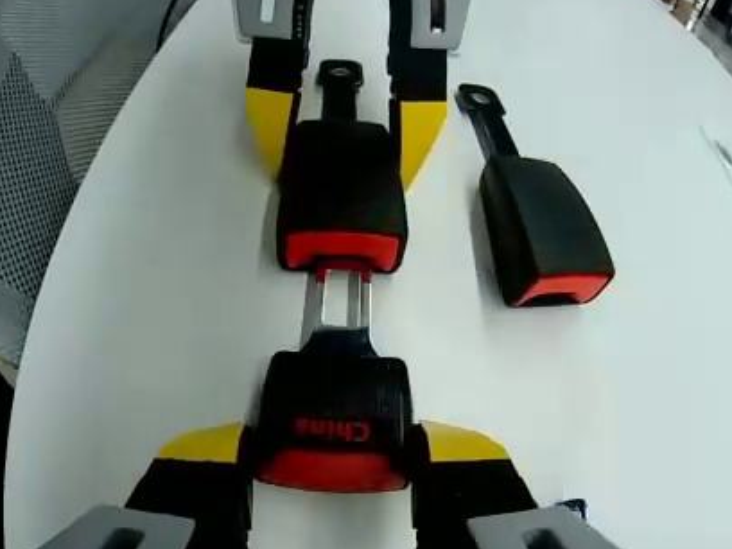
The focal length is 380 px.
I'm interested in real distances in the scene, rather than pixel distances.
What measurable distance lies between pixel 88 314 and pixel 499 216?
19.0cm

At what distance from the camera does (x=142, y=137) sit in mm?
188

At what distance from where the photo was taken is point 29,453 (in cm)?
9.9

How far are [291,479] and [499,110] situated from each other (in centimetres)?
23.3

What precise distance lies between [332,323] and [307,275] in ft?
0.083

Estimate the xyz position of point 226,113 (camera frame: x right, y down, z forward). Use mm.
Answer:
(-81, -97, 204)

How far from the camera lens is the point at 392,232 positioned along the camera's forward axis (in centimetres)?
14.0

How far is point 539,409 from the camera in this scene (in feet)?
0.481

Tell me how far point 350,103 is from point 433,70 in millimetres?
73

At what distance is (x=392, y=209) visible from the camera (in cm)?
14.4

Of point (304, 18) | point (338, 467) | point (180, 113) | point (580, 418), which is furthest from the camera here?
point (180, 113)

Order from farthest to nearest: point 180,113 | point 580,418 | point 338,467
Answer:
point 180,113
point 580,418
point 338,467

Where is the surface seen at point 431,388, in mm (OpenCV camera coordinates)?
(27, 45, 145)

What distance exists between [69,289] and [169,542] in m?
0.143

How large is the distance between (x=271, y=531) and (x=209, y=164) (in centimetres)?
17.6

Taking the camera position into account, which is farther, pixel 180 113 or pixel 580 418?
pixel 180 113

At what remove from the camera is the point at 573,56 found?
33.0 cm

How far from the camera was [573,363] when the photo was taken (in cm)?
15.9

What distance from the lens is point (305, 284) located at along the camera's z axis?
0.519ft

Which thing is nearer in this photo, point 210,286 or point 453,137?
point 210,286

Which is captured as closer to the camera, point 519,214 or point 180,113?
point 519,214

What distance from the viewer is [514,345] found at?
0.159 m

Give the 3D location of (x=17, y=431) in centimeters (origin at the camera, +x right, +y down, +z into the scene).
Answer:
(-14.8, 7.1, 10.2)
